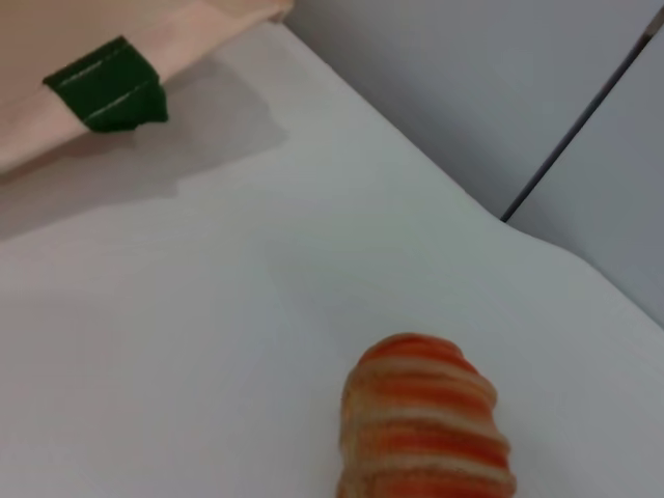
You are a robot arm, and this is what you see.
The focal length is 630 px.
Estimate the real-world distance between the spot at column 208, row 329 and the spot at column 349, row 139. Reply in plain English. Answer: approx 14.8 cm
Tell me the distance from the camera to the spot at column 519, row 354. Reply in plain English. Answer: 29.5 cm.
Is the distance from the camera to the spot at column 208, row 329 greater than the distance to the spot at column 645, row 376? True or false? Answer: False
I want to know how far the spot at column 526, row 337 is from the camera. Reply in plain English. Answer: The depth is 30.2 cm.
